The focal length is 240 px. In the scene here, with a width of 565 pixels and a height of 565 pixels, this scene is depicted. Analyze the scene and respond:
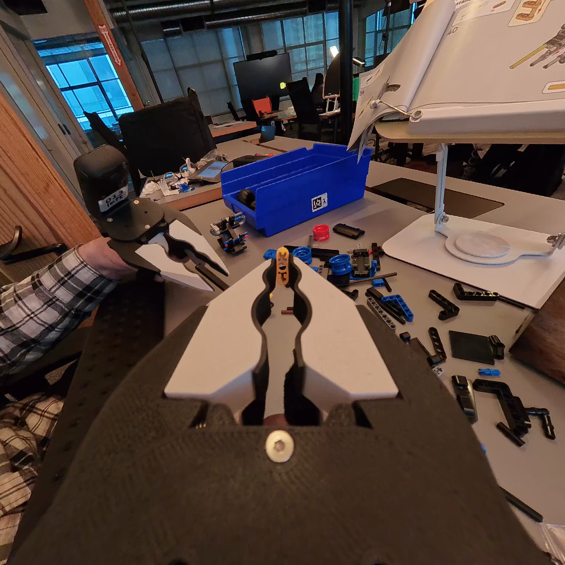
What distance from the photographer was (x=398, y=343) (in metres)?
0.079

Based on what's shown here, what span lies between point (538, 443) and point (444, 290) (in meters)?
0.165

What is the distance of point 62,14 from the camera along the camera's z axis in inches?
155.80

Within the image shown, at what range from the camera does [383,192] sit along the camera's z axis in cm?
57.2

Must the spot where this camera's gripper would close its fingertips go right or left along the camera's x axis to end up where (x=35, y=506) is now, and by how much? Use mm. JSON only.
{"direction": "left", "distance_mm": 184}

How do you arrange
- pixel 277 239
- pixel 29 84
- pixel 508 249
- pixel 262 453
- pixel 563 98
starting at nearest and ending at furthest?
1. pixel 262 453
2. pixel 563 98
3. pixel 508 249
4. pixel 277 239
5. pixel 29 84

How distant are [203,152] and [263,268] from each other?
3.812ft

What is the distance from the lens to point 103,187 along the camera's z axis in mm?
244

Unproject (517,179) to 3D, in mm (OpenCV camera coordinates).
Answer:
(1604, -701, 1616)

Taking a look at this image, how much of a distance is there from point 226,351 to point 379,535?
0.053 meters

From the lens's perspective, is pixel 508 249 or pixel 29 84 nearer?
pixel 508 249

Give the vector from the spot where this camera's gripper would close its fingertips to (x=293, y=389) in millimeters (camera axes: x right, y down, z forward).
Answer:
(10, 120, 80)

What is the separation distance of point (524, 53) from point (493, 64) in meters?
0.022

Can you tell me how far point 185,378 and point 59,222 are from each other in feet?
2.368

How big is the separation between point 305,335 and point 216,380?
32mm

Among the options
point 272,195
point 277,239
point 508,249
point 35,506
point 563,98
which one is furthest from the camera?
point 277,239

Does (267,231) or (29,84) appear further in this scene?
(29,84)

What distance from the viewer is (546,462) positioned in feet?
0.530

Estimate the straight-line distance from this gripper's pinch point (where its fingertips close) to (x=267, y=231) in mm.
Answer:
339

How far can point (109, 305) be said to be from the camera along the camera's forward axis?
1.177ft

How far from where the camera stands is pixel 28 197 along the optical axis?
50.7 centimetres

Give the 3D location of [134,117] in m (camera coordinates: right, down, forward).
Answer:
(-0.611, -0.678, 0.975)

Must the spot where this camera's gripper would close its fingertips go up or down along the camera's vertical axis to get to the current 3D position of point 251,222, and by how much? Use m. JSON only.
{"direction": "up", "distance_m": 0.108}

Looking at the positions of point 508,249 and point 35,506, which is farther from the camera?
point 508,249

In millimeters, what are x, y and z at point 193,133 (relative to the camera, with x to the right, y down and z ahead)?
(-379, -635, 1011)

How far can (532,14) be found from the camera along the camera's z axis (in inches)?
8.94

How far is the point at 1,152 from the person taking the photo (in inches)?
18.33
